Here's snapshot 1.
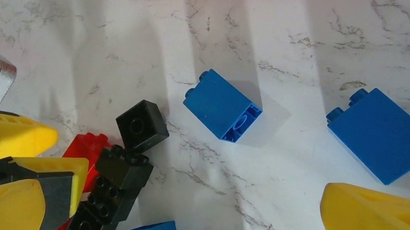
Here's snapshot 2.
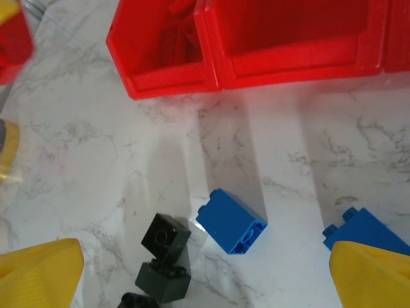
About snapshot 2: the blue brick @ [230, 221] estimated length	4.9 cm
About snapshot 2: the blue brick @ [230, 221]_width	3.4 cm
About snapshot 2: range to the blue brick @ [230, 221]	18.2 cm
